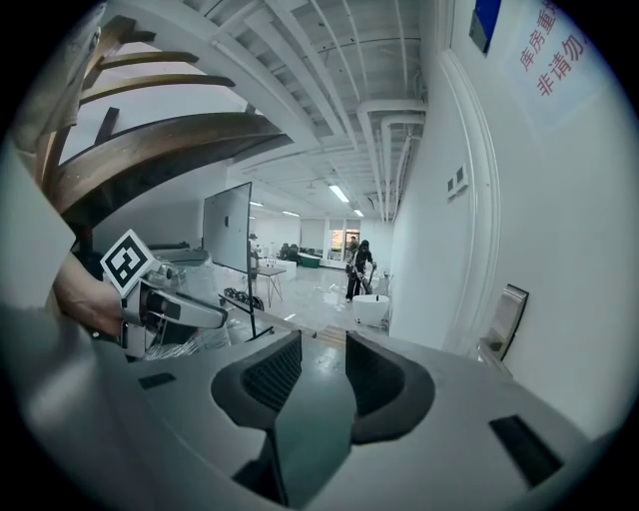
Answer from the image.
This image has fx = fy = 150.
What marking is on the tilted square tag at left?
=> It has a black-and-white blocky pattern like a fiducial marker.
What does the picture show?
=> A wide-angle view past dark gripper fingers shows a bright white room with exposed ceiling pipes, a person in dark clothes standing in the background, and a wooden curved structure at upper left.
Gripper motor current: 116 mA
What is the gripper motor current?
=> The gripper motor current is 116 mA.
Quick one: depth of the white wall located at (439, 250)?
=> I'd estimate 0.7 meters.
